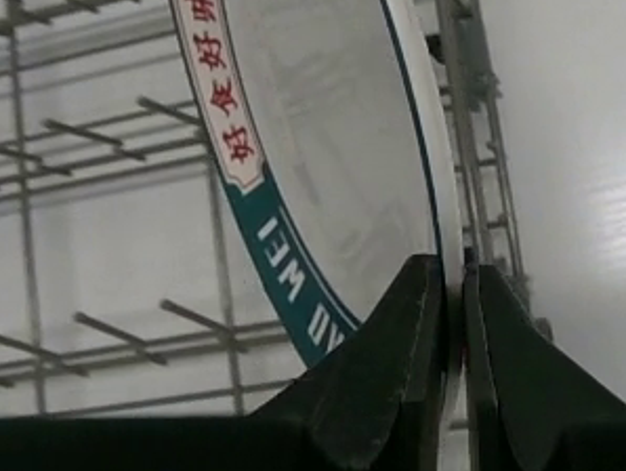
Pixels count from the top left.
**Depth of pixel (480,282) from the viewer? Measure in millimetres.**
126

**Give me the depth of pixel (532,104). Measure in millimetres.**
398

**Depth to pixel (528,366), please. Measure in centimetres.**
9.2

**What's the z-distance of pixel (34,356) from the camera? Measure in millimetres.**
483

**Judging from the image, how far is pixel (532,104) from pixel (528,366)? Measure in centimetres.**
32.7

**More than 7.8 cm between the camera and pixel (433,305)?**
Yes

